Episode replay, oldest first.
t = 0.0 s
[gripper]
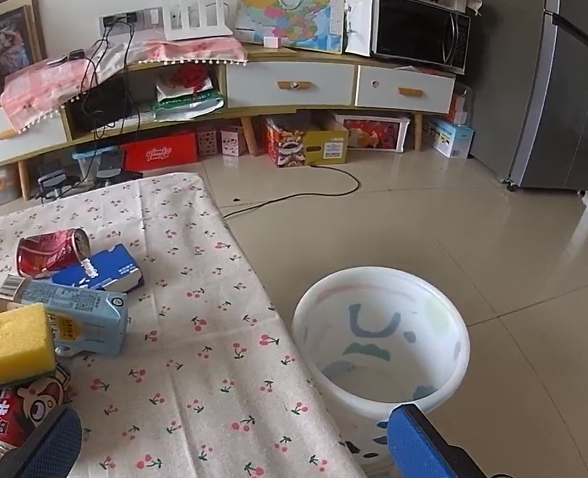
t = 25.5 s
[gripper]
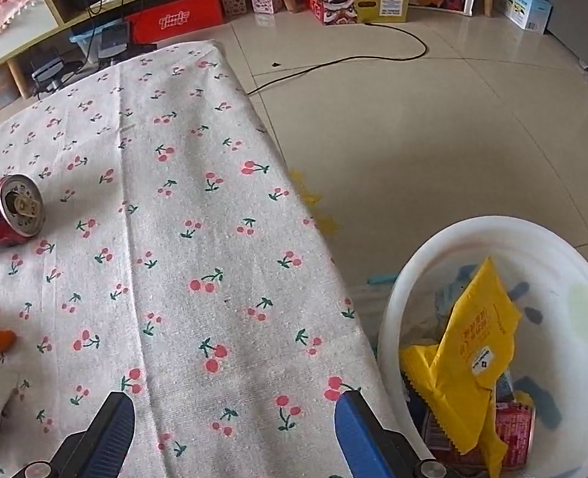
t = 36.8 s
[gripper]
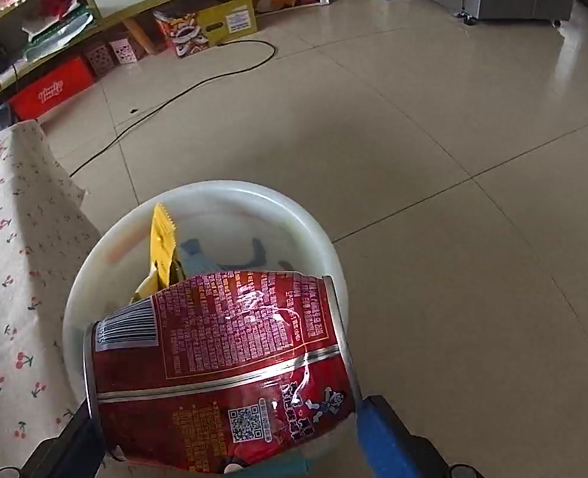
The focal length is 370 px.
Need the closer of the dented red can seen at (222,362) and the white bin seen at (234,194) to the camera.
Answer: dented red can
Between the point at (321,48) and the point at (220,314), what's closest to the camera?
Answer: point at (220,314)
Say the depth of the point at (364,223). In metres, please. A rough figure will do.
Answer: 0.61
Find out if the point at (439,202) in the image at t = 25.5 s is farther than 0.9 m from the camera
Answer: no
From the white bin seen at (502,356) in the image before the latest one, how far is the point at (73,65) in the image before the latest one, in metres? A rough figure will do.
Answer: 1.16
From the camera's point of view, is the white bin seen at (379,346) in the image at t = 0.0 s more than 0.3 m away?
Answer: yes
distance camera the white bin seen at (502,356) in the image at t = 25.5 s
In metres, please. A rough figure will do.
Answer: 0.22
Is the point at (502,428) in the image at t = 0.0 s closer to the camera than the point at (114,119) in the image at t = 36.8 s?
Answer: yes
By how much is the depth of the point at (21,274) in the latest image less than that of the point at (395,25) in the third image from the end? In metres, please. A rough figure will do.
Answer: 0.93
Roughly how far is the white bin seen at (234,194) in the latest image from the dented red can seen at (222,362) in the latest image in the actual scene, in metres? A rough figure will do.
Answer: 0.17
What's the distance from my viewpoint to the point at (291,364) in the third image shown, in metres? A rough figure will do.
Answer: 0.10
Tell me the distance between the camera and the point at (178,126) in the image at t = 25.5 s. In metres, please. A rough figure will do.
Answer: 0.27
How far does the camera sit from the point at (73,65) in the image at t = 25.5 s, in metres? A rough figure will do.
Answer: 0.85
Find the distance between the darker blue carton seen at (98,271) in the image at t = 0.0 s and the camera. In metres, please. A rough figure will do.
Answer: 0.34
